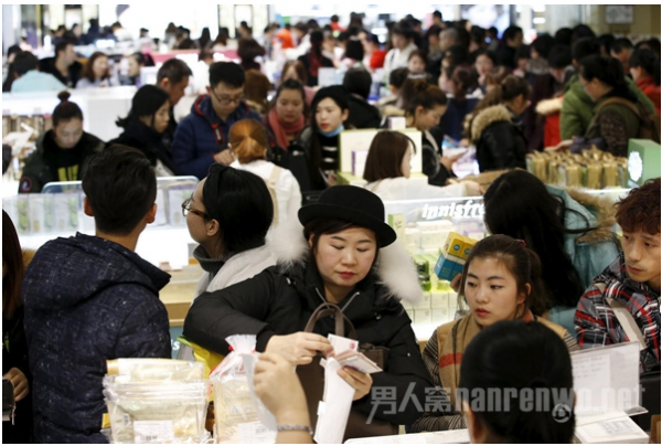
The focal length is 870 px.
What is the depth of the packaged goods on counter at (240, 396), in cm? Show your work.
Opposite edges: (237, 335), (246, 443)
Physical size: about 30.4 cm
Size in pixels = sqrt((246 - 237)^2 + (443 - 335)^2) = 108 px
Depth = focal length * physical size / size in pixels = 870 * 30.4 / 108 = 244.9 cm
